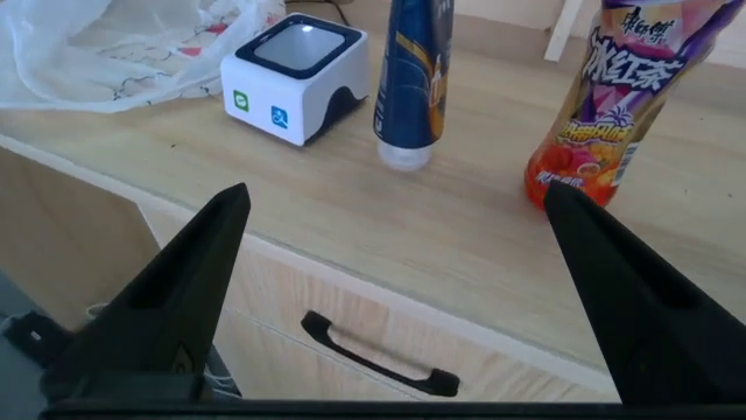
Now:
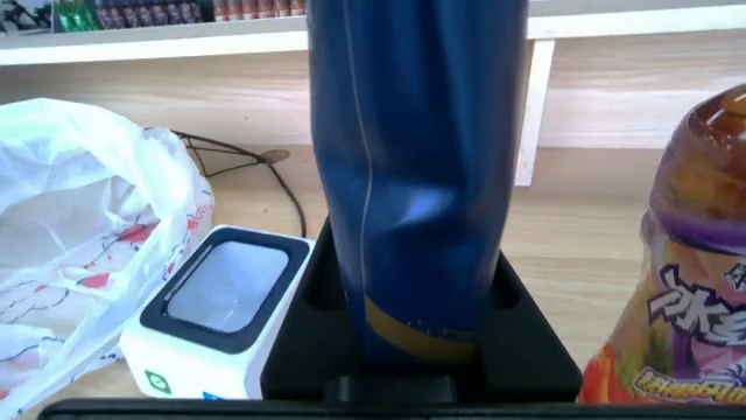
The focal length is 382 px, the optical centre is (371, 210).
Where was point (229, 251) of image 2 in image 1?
[298, 30]
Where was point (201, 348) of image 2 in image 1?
[276, 72]
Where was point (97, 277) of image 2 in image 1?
[192, 49]
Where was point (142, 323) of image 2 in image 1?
[238, 56]
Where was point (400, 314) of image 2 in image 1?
moved
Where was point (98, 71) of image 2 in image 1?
out of view
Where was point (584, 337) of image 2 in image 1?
hidden
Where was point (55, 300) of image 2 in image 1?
[162, 57]
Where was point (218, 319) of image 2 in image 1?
[289, 63]
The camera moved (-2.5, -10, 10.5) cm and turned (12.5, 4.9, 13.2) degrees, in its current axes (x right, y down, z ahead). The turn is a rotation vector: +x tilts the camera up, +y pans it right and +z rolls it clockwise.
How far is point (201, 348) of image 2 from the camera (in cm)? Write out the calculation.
In image 1: (276, 72)
Lens distortion: small
Without the rotation = (276, 72) rotated by (-12.5, -4.9, -13.2) degrees = (227, 186)
Shift in y = 186 − 348 = -162 px
Pixels from centre = 186 − 210 = -24 px
Depth = (focal length × move down − pixels from centre × move ahead) ÷ shift = (382 × (-10) − (-24) × 10.5) ÷ (-162) = (-3820 − (-252)) ÷ (-162) = -3568 ÷ (-162) = 22.0 cm
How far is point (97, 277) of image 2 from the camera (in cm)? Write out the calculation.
In image 1: (192, 49)
Lens distortion: small
Without the rotation = (192, 49) rotated by (-12.5, -4.9, -13.2) degrees = (139, 182)
Shift in y = 182 − 277 = -95 px
Pixels from centre = 182 − 210 = -28 px
Depth = (focal length × move down − pixels from centre × move ahead) ÷ shift = (382 × (-10) − (-28) × 10.5) ÷ (-95) = (-3820 − (-294)) ÷ (-95) = -3526 ÷ (-95) = 37.1 cm
